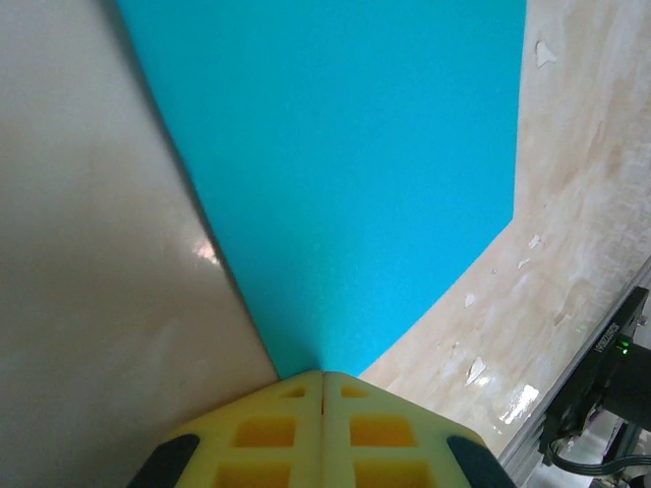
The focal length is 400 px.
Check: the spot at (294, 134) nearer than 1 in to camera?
no

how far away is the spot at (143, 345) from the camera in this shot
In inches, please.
2.5 in

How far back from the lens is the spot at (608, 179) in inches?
8.0 in

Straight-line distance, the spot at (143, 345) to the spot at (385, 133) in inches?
2.4 in

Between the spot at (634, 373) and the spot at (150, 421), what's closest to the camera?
the spot at (150, 421)

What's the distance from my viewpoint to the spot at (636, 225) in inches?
11.3 in

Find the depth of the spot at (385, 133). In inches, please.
3.3 in

